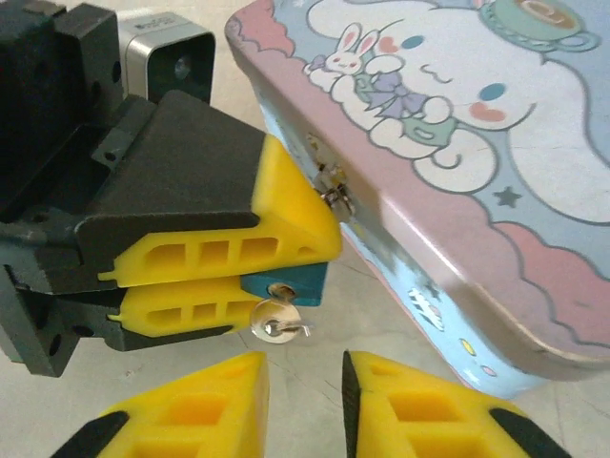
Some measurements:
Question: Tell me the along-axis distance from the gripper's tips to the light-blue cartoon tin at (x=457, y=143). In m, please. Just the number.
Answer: 0.031

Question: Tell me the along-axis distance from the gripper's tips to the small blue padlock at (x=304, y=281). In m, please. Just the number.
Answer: 0.021

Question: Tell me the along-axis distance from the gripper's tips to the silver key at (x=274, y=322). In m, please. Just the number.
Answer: 0.029

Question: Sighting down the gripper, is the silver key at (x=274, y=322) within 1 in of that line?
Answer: yes

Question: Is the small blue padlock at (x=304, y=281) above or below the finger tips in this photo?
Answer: above

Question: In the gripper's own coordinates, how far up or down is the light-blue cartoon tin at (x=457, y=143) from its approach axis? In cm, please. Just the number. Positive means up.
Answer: 4.9

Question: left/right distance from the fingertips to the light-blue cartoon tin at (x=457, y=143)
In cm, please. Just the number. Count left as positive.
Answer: -4.0

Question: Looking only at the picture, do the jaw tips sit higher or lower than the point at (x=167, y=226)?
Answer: lower

